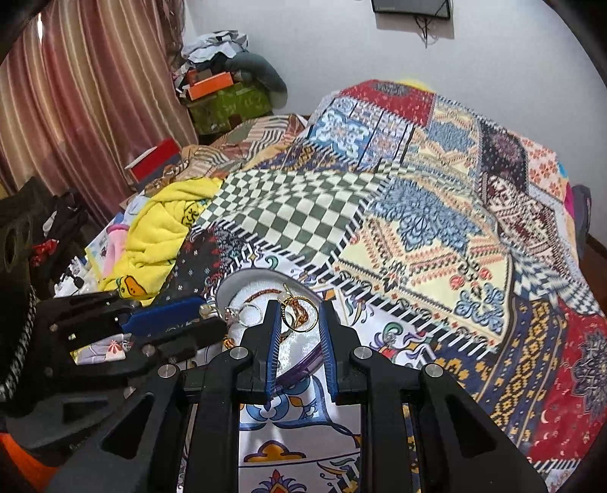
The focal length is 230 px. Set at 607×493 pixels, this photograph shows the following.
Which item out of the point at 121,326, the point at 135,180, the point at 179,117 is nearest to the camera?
the point at 121,326

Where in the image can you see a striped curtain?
(76, 95)

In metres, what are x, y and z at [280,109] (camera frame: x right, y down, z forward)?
(-0.114, -1.068, 1.532)

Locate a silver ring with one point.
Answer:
[249,312]

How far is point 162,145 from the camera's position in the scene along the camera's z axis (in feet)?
3.077

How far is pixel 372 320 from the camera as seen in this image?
0.594 ft

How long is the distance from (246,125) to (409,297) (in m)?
1.092

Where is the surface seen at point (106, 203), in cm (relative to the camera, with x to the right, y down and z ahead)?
(-131.9, -33.3, 121.0)

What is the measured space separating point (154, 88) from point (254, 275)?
5.915 ft

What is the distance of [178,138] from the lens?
144.5cm

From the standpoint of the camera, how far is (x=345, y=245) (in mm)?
219

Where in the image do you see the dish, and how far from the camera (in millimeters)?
(230, 286), 189 millimeters

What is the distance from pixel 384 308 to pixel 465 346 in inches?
3.08

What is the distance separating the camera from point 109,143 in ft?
3.549

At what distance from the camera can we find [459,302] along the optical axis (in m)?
0.153

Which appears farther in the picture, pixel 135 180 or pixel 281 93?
pixel 281 93

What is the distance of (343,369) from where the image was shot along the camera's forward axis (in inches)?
2.85

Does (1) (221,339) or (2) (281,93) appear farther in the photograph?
(2) (281,93)

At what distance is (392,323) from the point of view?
0.173m

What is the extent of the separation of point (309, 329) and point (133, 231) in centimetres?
46.2
